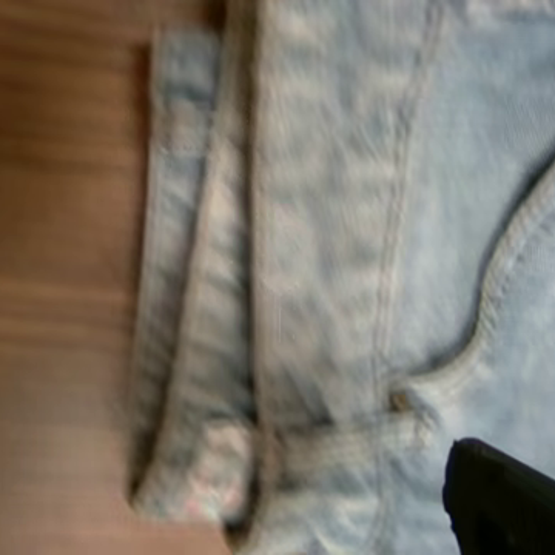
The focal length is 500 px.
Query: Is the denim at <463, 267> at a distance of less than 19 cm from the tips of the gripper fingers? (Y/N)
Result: Y
